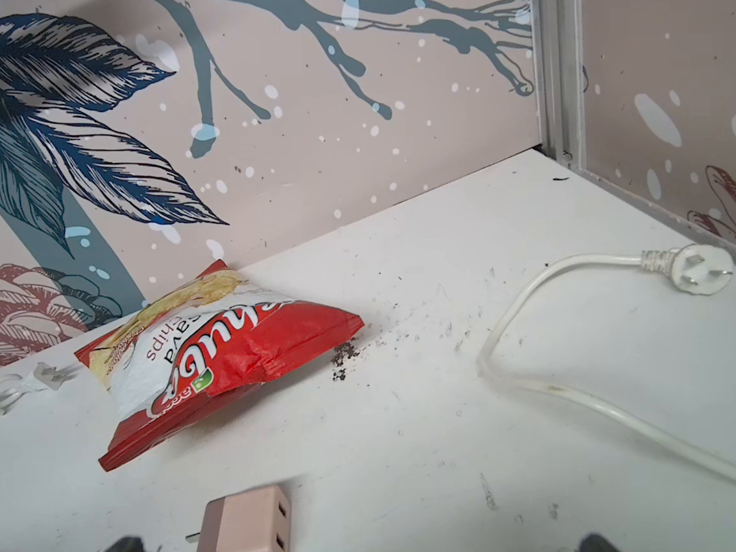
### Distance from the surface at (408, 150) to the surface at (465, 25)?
0.138 meters

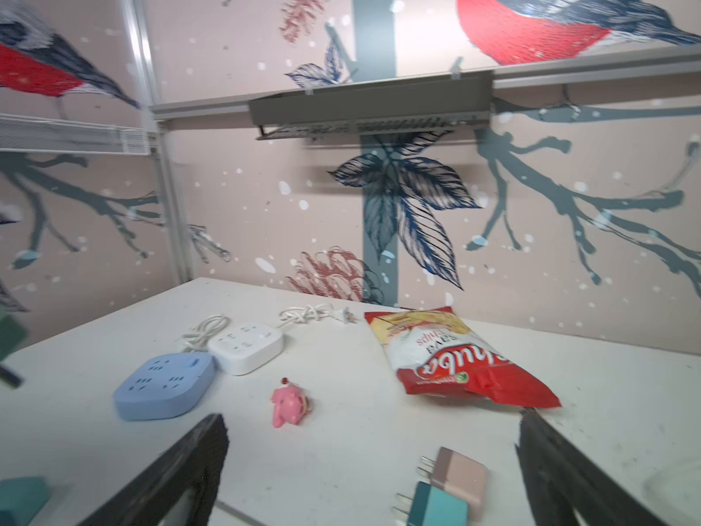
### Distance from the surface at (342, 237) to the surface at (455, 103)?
0.378 meters

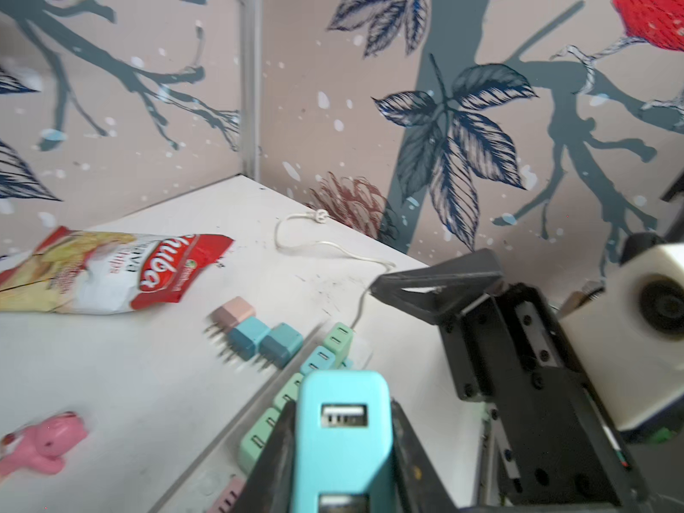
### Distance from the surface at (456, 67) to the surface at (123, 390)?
0.654 meters

